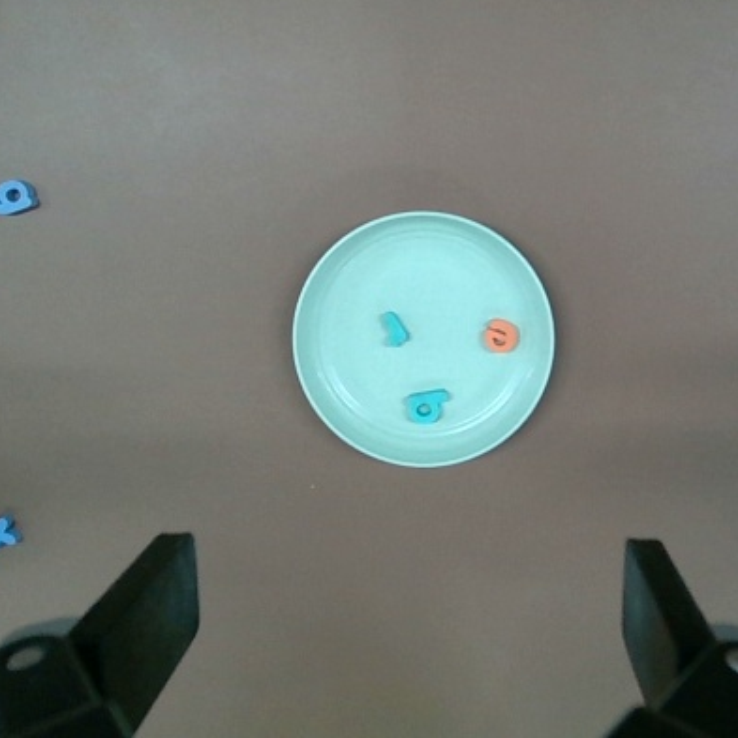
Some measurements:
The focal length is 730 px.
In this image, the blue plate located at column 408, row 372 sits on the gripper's left.
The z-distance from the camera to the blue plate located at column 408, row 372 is 57.6 cm.
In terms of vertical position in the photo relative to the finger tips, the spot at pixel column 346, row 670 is further down.
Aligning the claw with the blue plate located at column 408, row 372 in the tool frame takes 3.0 cm left and 5.3 cm down.
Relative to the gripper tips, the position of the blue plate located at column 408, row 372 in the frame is higher.
